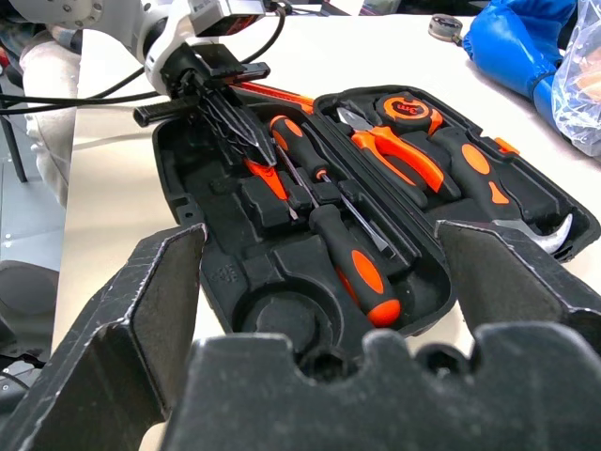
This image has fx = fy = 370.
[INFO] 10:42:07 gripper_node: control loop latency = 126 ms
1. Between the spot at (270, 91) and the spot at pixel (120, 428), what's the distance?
14 in or so.
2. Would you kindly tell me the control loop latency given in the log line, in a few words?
126 ms
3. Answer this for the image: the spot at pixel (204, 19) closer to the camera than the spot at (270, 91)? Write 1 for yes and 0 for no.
1
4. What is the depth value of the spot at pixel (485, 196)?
Roughly 11 in.
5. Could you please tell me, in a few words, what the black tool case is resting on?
A pale tabletop
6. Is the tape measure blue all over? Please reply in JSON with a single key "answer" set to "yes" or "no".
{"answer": "no"}
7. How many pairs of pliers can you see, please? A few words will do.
One pair
